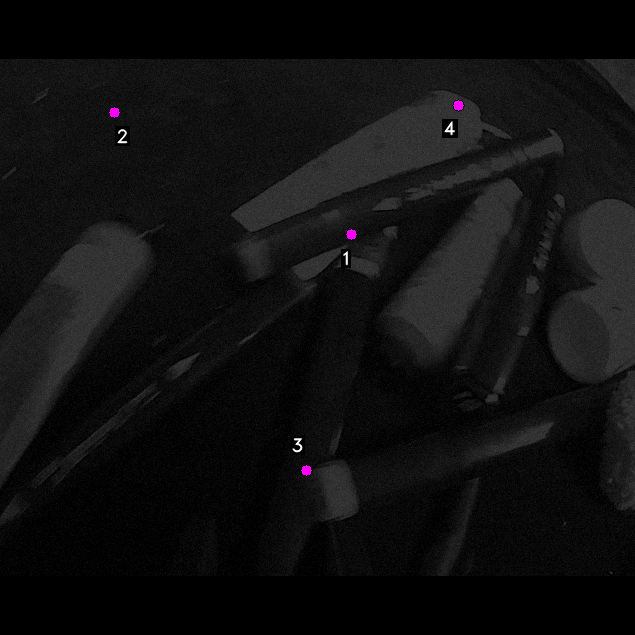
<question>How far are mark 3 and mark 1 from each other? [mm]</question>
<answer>I'd say 72 mm.</answer>
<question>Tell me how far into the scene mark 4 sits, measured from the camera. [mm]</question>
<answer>Its depth is about 187 mm.</answer>
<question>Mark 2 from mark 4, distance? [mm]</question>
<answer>Roughly 136 mm.</answer>
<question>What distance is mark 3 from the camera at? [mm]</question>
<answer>Its depth is about 116 mm.</answer>
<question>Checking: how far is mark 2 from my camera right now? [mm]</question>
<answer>185 mm.</answer>
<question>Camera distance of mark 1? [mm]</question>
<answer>Roughly 153 mm.</answer>
